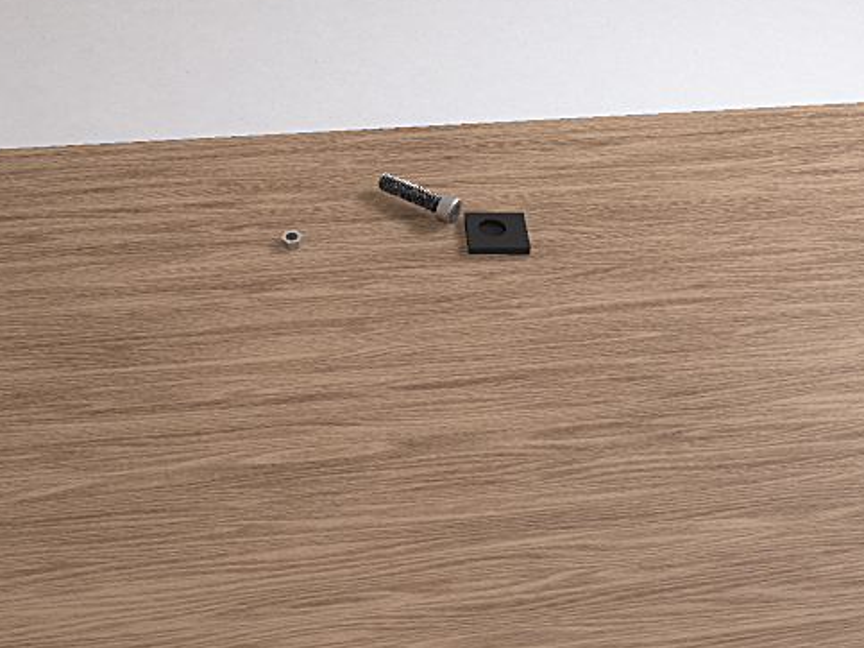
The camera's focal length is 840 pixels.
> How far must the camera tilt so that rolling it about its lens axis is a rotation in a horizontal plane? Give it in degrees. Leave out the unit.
44
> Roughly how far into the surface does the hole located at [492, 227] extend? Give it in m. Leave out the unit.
0.008
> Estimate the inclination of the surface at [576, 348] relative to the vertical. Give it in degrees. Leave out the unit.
90
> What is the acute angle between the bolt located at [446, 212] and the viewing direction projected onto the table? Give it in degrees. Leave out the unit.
61
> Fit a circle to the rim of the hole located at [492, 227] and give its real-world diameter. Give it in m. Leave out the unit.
0.029
